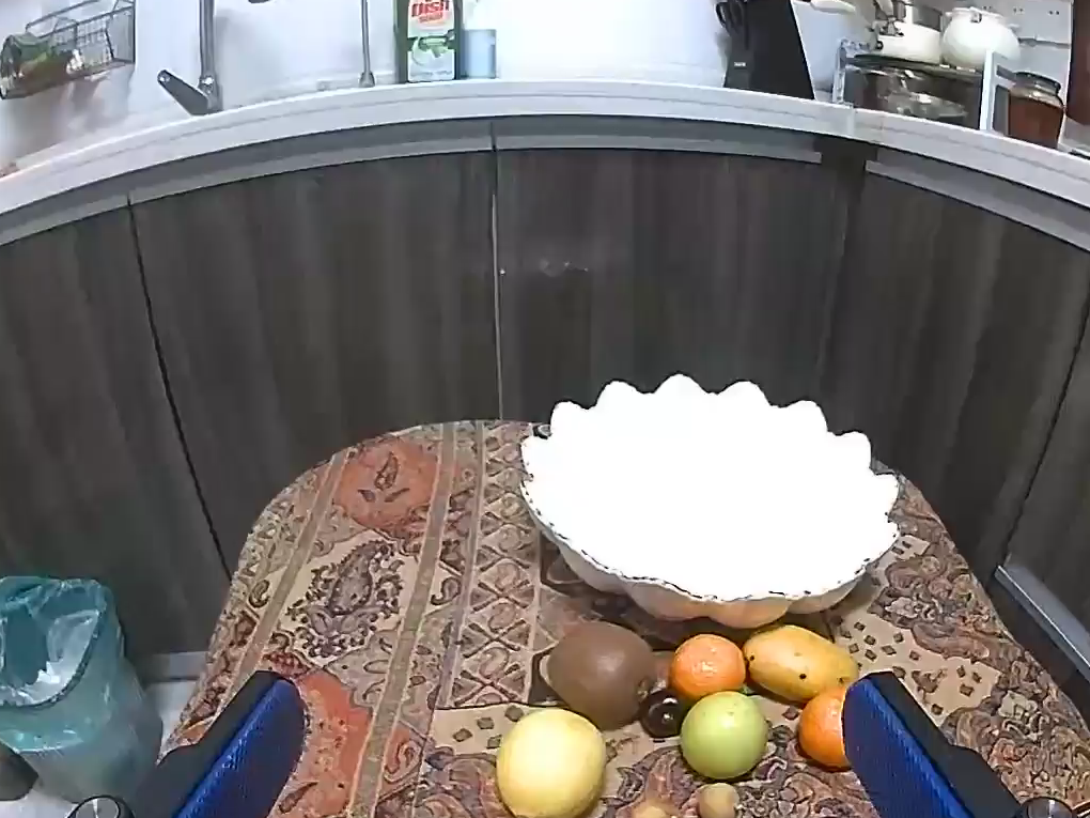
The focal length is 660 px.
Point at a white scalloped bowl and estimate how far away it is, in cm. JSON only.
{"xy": [726, 508], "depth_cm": 54.0}
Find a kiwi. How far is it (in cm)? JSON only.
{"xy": [601, 667], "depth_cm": 35.4}
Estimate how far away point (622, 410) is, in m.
0.576
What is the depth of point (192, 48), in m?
0.827
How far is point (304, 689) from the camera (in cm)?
37.4
